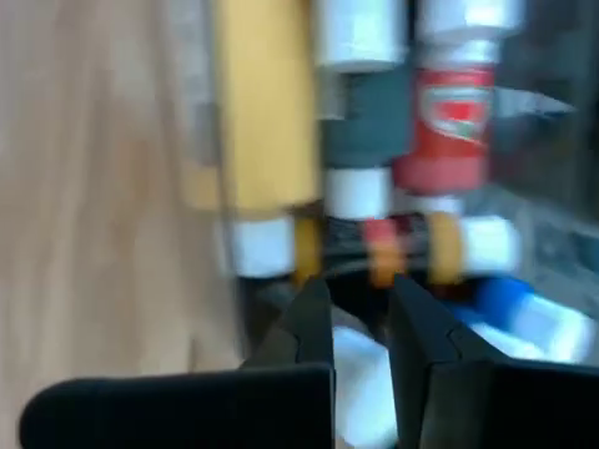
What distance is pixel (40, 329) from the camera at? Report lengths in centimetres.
16.0 centimetres.
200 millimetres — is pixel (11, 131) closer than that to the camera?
Yes.
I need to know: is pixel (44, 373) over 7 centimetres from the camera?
Yes.
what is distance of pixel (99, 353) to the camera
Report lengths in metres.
0.172 metres.
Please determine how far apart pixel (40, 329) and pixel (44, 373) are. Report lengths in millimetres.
18 millimetres.
